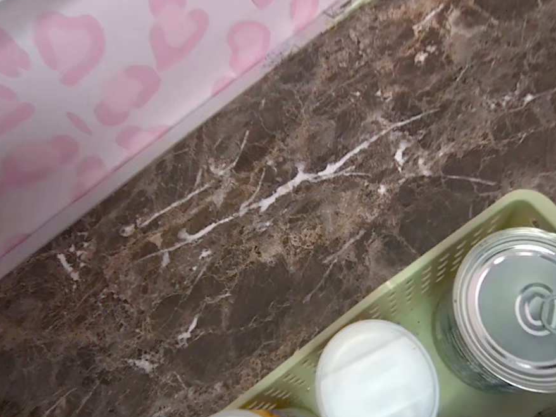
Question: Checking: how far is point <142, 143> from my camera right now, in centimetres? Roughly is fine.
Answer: 50 cm.

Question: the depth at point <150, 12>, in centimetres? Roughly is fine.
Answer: 41 cm.

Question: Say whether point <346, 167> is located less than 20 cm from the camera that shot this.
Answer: Nope.

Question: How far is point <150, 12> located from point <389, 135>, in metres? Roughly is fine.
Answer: 0.25 m.

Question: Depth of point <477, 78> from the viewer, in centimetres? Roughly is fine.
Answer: 41 cm.

